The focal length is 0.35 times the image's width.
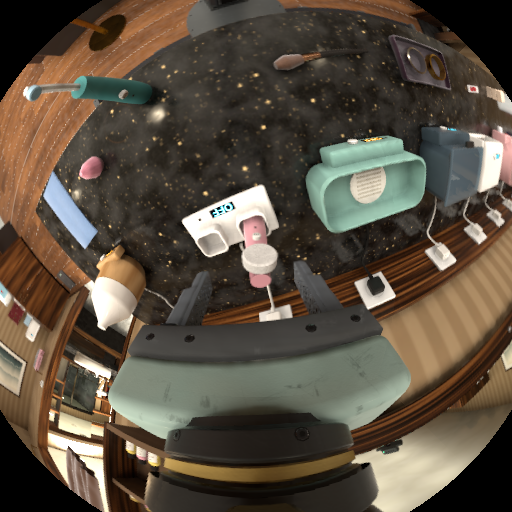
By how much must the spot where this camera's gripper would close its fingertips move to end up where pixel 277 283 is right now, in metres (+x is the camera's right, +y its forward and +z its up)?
(0.058, 0.287, -0.051)

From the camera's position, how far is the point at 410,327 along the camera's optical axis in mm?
285

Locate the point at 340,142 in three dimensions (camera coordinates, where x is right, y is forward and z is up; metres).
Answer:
(0.140, 0.234, 0.188)

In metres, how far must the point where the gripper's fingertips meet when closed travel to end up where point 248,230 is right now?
0.119

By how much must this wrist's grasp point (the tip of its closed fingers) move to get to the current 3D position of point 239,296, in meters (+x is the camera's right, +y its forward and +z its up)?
(-0.041, 0.312, -0.091)

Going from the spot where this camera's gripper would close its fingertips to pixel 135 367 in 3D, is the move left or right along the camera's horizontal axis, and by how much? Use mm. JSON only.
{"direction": "left", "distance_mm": 43}

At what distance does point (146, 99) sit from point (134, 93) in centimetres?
4.2

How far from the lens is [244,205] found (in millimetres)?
293

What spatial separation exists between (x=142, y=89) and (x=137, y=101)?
21mm

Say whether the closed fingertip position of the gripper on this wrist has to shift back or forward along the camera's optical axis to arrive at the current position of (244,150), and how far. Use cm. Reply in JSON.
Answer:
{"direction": "forward", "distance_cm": 8.0}

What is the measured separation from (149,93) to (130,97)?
0.148 feet

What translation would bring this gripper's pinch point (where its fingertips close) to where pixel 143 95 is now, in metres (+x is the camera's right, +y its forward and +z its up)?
(-0.154, -0.020, 0.243)

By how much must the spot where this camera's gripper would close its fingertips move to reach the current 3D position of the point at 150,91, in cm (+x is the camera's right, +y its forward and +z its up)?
(-15.2, -1.1, 26.1)

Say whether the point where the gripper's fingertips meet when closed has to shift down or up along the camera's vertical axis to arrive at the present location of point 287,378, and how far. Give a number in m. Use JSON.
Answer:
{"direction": "down", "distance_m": 0.019}

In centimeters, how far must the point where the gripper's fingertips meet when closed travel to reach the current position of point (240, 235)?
18.1

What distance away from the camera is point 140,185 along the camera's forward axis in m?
0.257

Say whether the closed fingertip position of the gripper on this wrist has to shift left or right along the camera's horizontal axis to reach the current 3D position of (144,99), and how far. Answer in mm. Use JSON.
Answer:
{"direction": "left", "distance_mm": 159}

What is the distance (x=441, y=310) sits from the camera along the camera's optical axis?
260mm

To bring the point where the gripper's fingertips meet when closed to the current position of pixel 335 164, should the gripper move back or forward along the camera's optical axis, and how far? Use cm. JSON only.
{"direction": "forward", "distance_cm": 5.3}

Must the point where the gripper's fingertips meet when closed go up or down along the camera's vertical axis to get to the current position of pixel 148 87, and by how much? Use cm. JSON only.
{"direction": "up", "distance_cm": 26.2}
